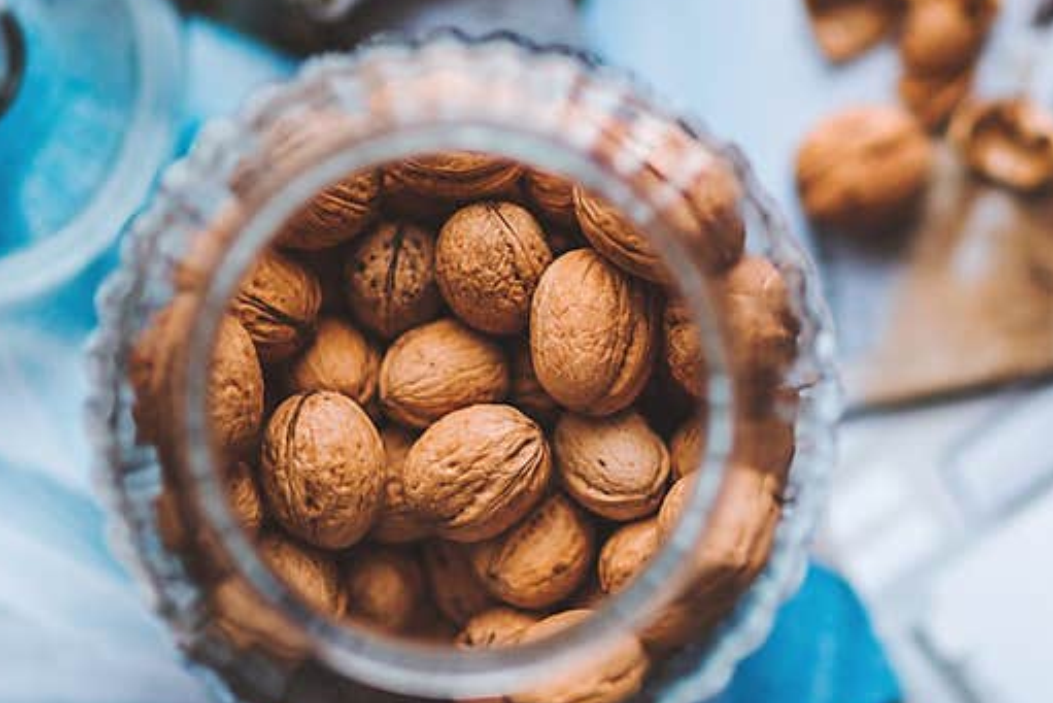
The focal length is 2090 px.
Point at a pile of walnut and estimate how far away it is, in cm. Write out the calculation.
Position in the image: (487, 411)
Edge pixels: (159, 442), (784, 374)
Size in the image = sqrt((784 - 159)**2 + (442 - 374)**2) = 629 px
Physical size ~ 12.6 cm
Depth = focal length * physical size / size in the image = 2090 * 12.6 / 629 = 41.9 cm
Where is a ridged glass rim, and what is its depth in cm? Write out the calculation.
Position in the image: (180, 586)
Edge pixels: (124, 258), (779, 605)
Size in the image = sqrt((779 - 124)**2 + (605 - 258)**2) = 741 px
Physical size ~ 15.6 cm
Depth = focal length * physical size / size in the image = 2090 * 15.6 / 741 = 44.0 cm
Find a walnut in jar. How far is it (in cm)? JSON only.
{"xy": [573, 683], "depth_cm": 41.6}
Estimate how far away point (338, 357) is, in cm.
43.2
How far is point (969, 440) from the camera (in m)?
0.508
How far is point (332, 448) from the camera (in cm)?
40.8
